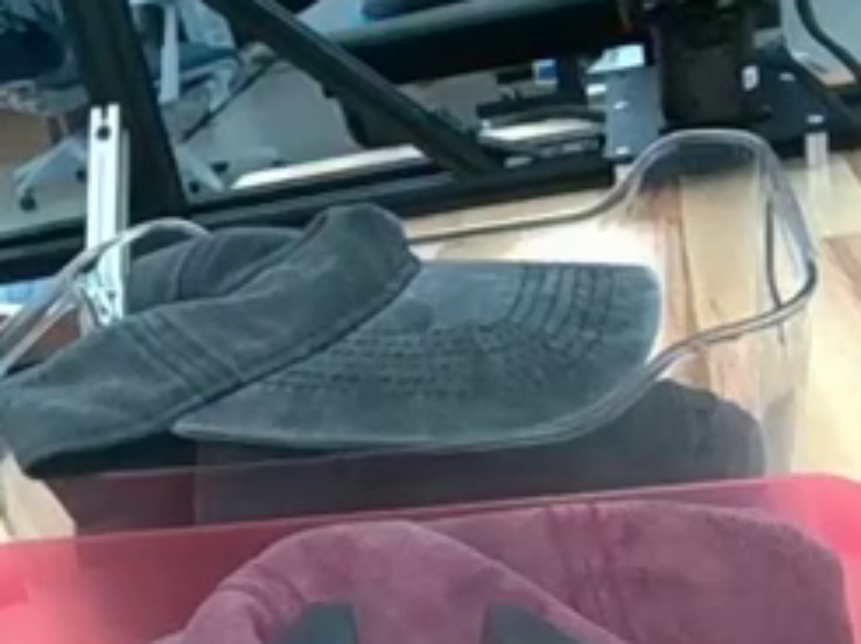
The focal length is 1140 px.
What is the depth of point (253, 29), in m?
0.710
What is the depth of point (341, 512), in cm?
30.4
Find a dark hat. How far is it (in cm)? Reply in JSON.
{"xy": [302, 341], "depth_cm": 31.4}
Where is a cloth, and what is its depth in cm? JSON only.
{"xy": [691, 589], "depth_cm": 22.6}
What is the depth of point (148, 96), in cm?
74.0
